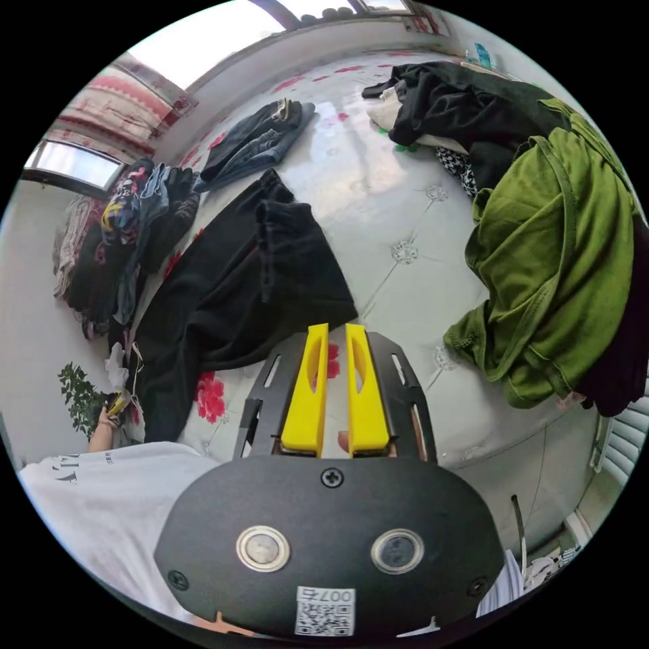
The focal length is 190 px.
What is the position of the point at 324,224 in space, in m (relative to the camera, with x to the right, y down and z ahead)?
(-0.002, -0.162, 0.265)

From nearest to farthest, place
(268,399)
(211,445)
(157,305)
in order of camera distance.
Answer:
(268,399), (211,445), (157,305)

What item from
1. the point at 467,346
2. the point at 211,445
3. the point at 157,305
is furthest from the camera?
the point at 157,305

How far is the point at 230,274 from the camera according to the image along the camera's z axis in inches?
12.44

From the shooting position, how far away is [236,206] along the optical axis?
0.34 m

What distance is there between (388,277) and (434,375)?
13.0 centimetres

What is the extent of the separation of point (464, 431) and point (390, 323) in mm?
164

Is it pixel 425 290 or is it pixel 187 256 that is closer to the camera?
pixel 425 290

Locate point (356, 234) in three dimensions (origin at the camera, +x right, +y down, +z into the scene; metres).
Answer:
(0.044, -0.135, 0.244)

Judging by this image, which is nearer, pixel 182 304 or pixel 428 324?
pixel 428 324

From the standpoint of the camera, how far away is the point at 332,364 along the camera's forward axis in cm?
24.3

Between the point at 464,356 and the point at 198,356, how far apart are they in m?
0.44

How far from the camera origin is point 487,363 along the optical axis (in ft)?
0.50

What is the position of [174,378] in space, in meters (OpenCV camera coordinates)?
(-0.364, 0.116, 0.366)

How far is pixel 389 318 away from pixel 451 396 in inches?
4.72

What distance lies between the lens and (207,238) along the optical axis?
14.30 inches

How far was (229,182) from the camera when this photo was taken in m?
0.40

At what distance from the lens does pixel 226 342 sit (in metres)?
0.31

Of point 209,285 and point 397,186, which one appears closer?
point 397,186

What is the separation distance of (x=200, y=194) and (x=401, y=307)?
72.7cm

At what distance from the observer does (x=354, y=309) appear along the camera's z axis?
0.757 ft

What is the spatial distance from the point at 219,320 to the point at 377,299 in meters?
0.27

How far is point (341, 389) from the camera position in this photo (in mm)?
234
